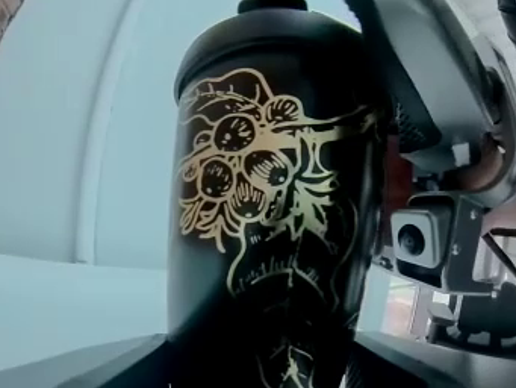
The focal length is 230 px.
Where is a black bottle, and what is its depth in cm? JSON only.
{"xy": [283, 109], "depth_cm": 7.1}
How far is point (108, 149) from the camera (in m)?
0.466
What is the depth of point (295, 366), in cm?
7.8
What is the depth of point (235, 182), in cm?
7.5
